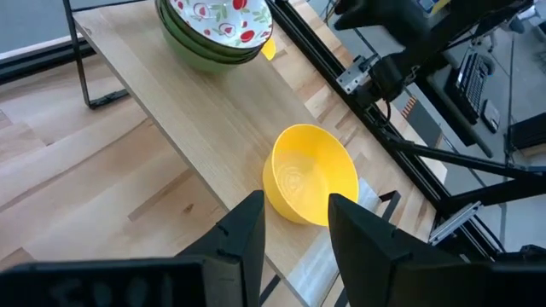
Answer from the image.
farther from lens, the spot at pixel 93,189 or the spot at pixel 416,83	the spot at pixel 416,83
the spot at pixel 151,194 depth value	0.387 m
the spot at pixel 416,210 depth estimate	0.687 m
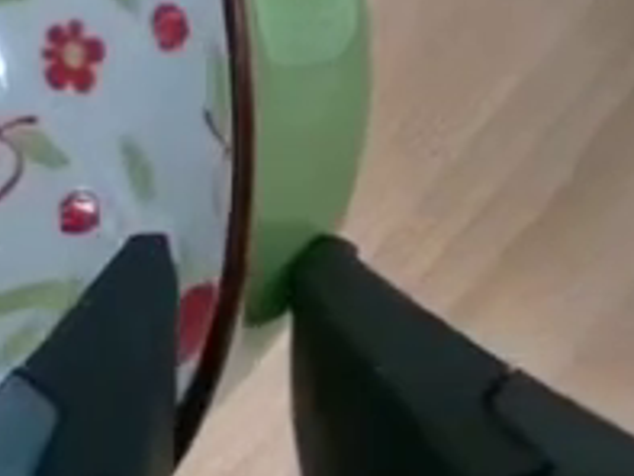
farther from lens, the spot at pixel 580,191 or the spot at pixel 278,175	the spot at pixel 580,191
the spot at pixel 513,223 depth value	0.259 m
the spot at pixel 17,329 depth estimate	0.164 m
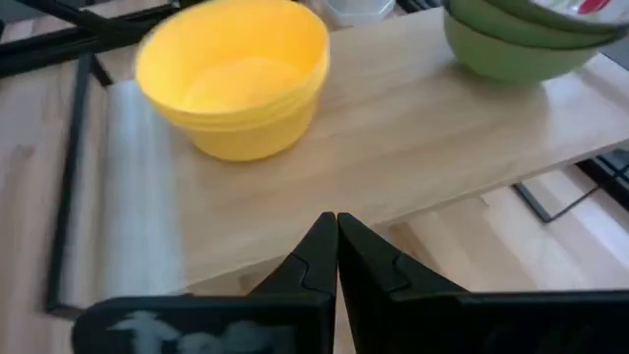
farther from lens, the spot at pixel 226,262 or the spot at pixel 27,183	the spot at pixel 27,183
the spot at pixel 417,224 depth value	0.348 m
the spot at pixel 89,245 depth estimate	0.192 m
